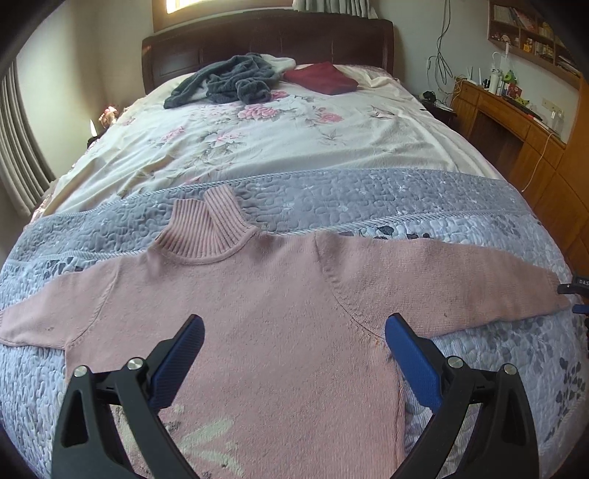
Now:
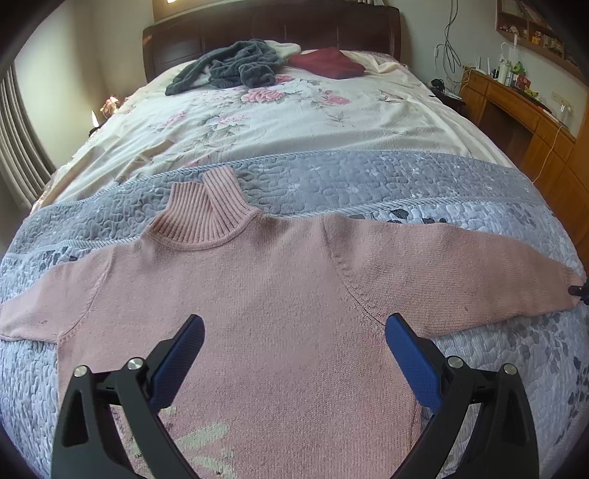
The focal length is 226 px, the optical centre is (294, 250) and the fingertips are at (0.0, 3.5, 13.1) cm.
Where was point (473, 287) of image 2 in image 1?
[453, 295]
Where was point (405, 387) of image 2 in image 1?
[389, 385]
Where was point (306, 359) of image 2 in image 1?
[301, 361]
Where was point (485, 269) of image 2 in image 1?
[465, 278]
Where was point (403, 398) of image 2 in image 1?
[387, 395]
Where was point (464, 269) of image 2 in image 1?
[444, 279]
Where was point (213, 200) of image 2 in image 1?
[214, 218]
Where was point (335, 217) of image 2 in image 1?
[326, 235]
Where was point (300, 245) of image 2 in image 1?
[294, 260]
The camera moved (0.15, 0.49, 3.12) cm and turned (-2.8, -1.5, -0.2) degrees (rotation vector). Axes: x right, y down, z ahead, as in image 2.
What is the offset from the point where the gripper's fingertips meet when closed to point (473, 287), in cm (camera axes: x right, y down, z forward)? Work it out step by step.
In image 1: (453, 295)
Lens distortion: too large to triangulate
Estimated depth ~ 20.1 cm
Right of the camera ~ 21.0 cm
Down from the camera ~ 4.3 cm
From the fingertips = (right, down, depth) - fingertips = (21.0, 4.3, 20.1) - (0.0, 3.5, 13.1) = (21.0, 0.8, 7.0) cm
Between the fingers? no
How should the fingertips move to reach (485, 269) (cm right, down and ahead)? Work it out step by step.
In image 1: (465, 278)
Lens distortion: too large to triangulate
Estimated depth ~ 21.2 cm
Right of the camera ~ 24.4 cm
Down from the camera ~ 2.4 cm
From the fingertips = (right, down, depth) - fingertips = (24.4, 2.4, 21.2) - (0.0, 3.5, 13.1) = (24.4, -1.1, 8.1) cm
Between the fingers? no
